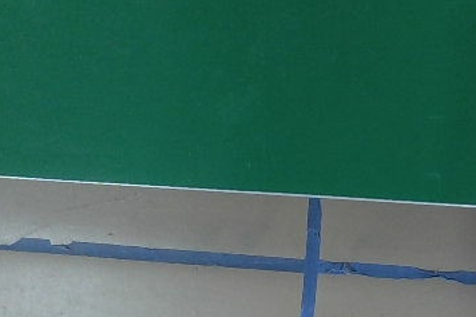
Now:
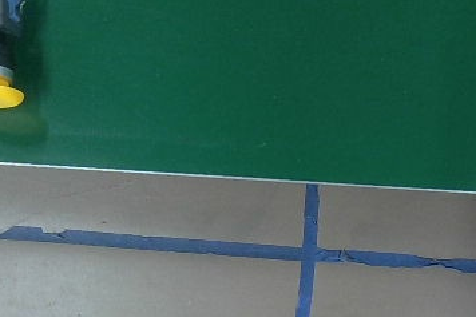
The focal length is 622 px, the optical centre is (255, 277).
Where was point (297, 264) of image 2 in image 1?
[300, 276]
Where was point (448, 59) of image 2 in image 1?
[448, 76]
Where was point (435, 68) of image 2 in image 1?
[435, 85]
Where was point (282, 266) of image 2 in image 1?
[286, 278]
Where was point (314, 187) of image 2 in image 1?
[317, 201]
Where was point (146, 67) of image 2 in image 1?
[152, 84]
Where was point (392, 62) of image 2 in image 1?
[393, 79]
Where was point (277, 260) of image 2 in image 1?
[280, 271]
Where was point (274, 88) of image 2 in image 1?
[278, 105]
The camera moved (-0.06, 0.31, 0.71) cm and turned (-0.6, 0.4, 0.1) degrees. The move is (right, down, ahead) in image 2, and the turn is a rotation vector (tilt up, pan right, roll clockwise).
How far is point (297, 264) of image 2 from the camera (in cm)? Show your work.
Same point in image 1: (300, 276)
Lens distortion: small
Corrected for the turn = (300, 276) rotated by (0.6, -0.4, -0.1) degrees = (296, 269)
Parallax in y = 269 - 264 = 5 px, too small to triangulate
Depth ≈ 44.6 cm
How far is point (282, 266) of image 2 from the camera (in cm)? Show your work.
Same point in image 1: (286, 278)
Lens distortion: small
Corrected for the turn = (286, 278) rotated by (0.6, -0.4, -0.1) degrees = (282, 271)
Parallax in y = 271 - 266 = 5 px, too small to triangulate
Depth ≈ 44.6 cm
